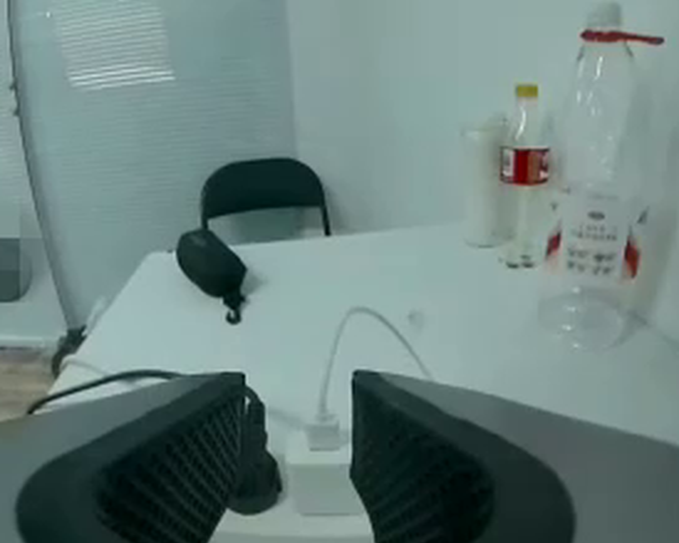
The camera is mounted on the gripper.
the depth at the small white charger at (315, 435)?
The camera sees the small white charger at (315, 435) at a depth of 19.5 cm.
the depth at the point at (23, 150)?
The camera sees the point at (23, 150) at a depth of 113.4 cm.
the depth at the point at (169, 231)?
The camera sees the point at (169, 231) at a depth of 139.4 cm.
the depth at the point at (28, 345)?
The camera sees the point at (28, 345) at a depth of 152.3 cm.
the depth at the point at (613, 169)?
The camera sees the point at (613, 169) at a depth of 27.1 cm.
